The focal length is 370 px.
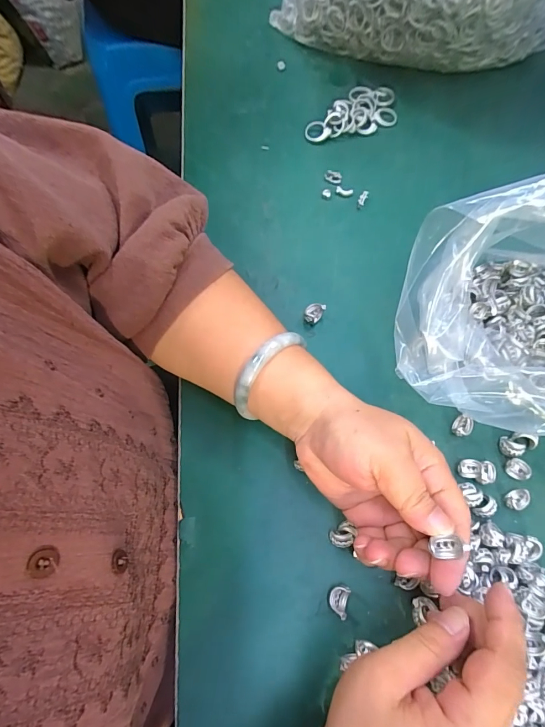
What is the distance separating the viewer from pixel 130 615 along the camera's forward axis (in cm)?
18.9

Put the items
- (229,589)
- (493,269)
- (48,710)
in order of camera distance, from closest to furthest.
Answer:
(48,710) < (229,589) < (493,269)

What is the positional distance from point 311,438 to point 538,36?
1.674ft

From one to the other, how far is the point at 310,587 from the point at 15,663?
0.558 feet

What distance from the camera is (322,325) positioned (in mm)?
333

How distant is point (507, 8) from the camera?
371 millimetres

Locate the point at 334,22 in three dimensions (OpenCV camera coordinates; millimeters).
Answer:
(65, -324, 446)

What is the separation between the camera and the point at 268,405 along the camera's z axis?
240 mm

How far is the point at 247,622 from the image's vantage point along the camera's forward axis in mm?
228

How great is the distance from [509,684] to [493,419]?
0.509ft

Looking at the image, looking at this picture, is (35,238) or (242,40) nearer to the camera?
(35,238)

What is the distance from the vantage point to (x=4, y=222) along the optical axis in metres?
0.196

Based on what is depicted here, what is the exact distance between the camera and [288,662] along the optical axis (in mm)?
216

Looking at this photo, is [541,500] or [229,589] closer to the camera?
[229,589]

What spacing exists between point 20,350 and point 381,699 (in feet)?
0.759

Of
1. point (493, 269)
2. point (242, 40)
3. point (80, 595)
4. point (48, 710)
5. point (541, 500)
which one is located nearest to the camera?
point (48, 710)

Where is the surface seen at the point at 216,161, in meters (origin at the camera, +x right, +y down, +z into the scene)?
(-0.051, -0.181, 0.409)

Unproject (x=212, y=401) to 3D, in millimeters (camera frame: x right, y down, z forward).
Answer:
(-46, 38, 298)

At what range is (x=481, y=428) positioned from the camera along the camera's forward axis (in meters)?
0.286

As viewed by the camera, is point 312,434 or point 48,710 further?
point 312,434

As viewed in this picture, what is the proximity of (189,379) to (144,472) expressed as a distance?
82mm

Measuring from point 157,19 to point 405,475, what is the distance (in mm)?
968

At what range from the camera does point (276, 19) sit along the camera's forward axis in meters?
0.492
